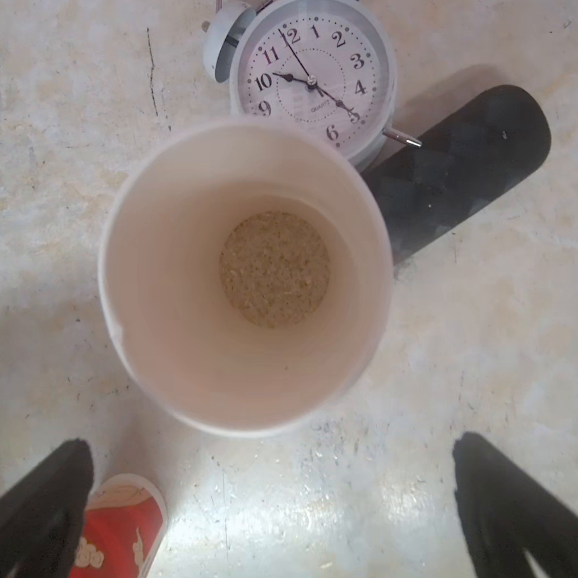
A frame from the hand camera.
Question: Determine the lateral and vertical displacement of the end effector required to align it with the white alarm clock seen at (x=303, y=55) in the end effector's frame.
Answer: Right: 0.8 in, up: 3.4 in.

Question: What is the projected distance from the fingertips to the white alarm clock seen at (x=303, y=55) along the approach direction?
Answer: 8.0 in.

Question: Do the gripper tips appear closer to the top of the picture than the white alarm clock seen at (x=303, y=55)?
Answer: No.

